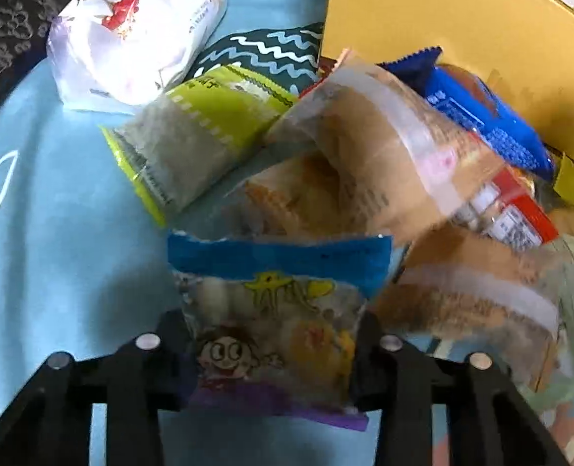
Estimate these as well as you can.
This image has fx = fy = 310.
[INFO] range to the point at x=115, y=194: 0.144 metres
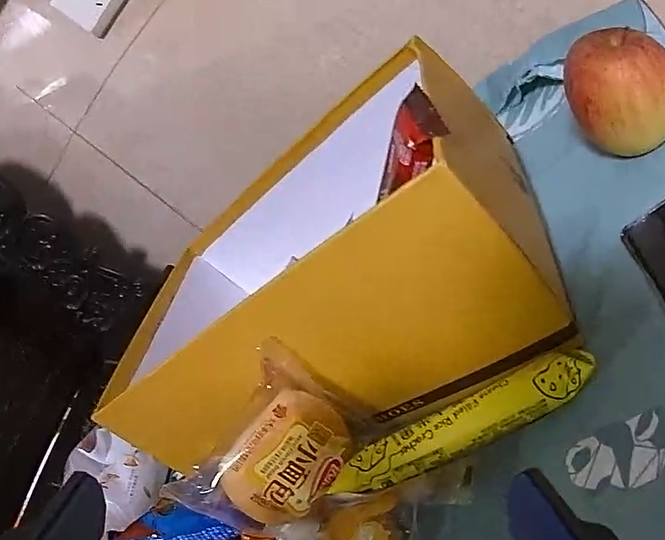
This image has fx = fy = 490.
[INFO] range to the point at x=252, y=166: 0.574 metres
